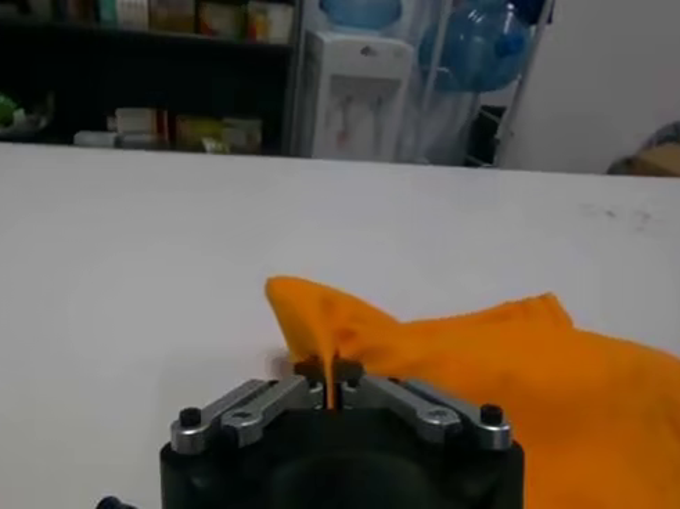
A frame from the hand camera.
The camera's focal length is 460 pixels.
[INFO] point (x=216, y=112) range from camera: 68.2 inches
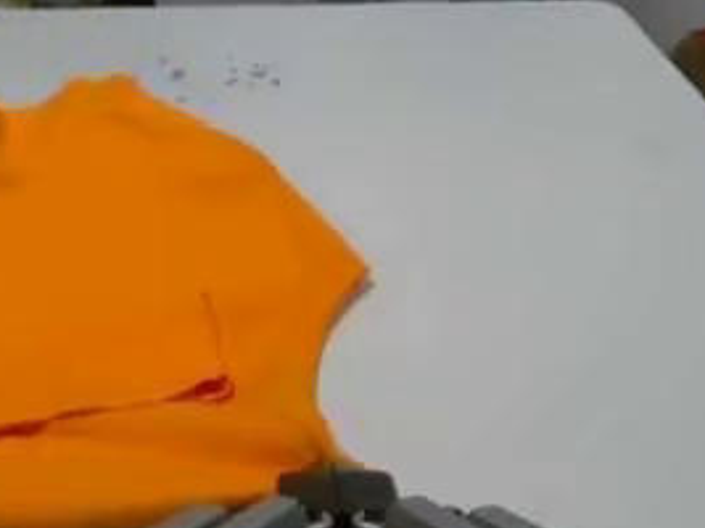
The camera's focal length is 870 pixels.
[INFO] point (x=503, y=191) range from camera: 18.4 inches
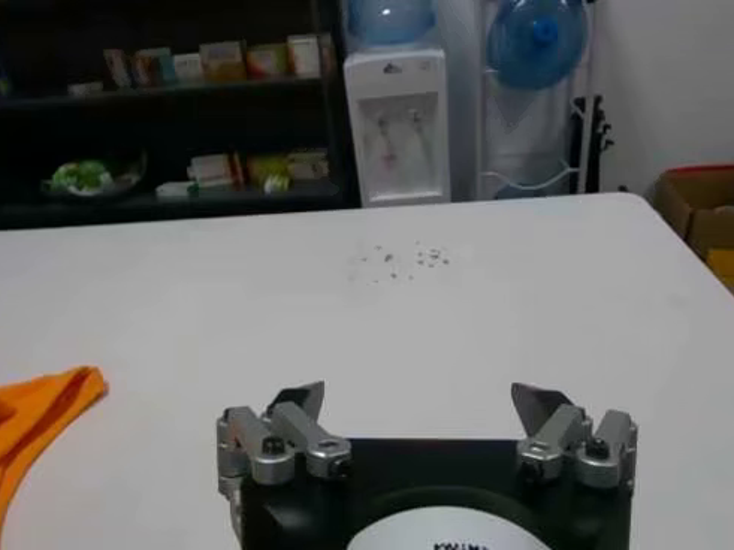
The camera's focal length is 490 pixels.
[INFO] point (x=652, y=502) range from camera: 11.5 inches
